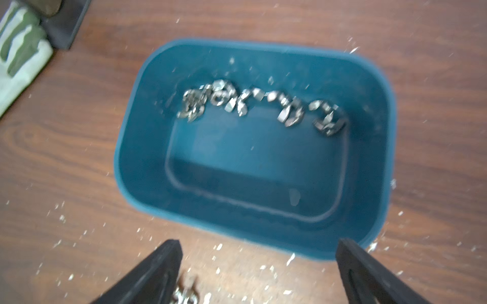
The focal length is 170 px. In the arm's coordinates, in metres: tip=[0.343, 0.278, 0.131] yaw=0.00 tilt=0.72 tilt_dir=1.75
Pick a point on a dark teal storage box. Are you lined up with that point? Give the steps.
Dark teal storage box: at (212, 173)
Spot straight below the gripper: (264, 226)
Error right in the image ≈ -0.069 m
Error up in the image ≈ 0.054 m
Image right, in the arm's axes = (cos(yaw), sin(yaw)) = (cos(0.00), sin(0.00)) = (1.000, 0.000)
Image up, in the arm's axes = (-sin(yaw), cos(yaw)) = (0.000, 1.000)
Move = error right × image right + error up × image up = -0.069 × (1.000, 0.000) + 0.054 × (0.000, 1.000) = (-0.069, 0.054) m
Goal = tip + move = (0.343, 0.278) + (-0.069, 0.054) = (0.274, 0.332) m
Length of the move = √((-0.069)² + 0.054²) = 0.088 m
Lined up (within 0.02 m)? 0.088 ≥ 0.02, so no
